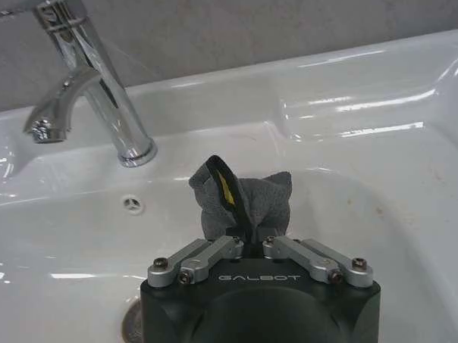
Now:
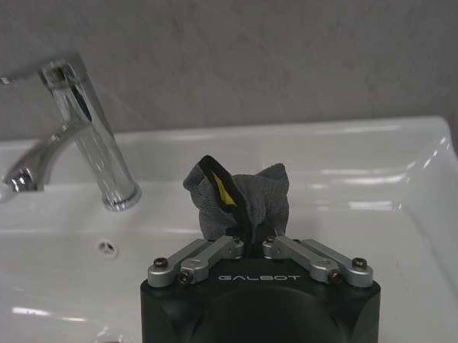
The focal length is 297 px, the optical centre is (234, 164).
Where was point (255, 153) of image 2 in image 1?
[271, 90]
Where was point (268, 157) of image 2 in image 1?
[285, 93]
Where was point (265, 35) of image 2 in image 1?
out of view
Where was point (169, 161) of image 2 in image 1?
[183, 110]
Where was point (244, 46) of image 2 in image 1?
out of view
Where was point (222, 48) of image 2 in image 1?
out of view
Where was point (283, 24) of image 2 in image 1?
out of view
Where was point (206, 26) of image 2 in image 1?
out of view
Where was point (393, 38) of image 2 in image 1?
out of view
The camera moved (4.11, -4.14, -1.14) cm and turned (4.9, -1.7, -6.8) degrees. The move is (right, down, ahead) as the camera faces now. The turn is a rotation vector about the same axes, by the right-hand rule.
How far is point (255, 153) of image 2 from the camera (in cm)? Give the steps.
Same point in image 1: (271, 90)
Lens distortion: small
Without the rotation = (271, 90) rotated by (-4.9, 1.7, 6.8) degrees = (286, 121)
Disparity in y = 121 - 153 = -32 px
Pixels from centre = 121 - 164 = -43 px
Depth = (focal length * move down - pixels from centre * move ahead) / disparity = (297 * (-4.14) - (-43) * (-1.14)) / (-32) = (-1229.58 - 49.02) / (-32) = -1278.6 / (-32) = 40.0 cm
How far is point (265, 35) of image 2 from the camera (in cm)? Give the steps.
Same point in image 1: out of view, so can't triangulate
Depth by eye ≈ 34.3 cm
